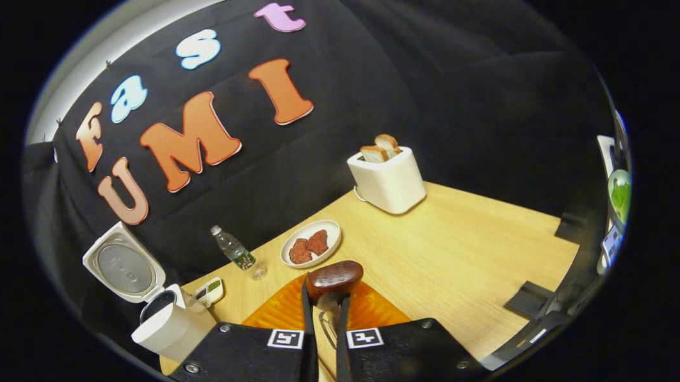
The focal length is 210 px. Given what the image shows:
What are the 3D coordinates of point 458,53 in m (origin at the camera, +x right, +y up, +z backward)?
(0.453, 0.555, -0.485)

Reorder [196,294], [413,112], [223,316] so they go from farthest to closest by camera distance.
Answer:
1. [413,112]
2. [196,294]
3. [223,316]

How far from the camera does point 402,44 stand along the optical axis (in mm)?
640

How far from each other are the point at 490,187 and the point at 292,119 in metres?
0.914

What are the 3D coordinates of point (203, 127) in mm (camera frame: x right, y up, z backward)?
(-496, 263, -600)

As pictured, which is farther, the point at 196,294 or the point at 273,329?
the point at 196,294

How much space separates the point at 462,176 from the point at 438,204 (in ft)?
1.704

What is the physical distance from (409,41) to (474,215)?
0.796 metres

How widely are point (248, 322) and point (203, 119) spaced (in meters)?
0.783

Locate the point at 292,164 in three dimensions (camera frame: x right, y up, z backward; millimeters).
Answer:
(-177, 112, -757)

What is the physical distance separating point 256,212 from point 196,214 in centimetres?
25.6

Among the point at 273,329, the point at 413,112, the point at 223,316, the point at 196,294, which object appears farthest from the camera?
the point at 413,112

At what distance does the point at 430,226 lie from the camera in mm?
438

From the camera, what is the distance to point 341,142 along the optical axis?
31.57 inches

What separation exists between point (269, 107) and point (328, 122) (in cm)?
24.0

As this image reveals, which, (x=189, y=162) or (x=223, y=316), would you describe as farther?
(x=189, y=162)

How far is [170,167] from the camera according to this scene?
58.2cm

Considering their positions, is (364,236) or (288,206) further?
(288,206)

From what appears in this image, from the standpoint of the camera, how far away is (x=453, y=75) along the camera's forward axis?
0.581 meters

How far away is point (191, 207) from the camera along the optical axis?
0.652 metres

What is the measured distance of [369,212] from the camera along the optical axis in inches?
24.23

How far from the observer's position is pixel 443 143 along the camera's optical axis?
0.854 meters

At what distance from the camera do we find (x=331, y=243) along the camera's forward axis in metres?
0.553
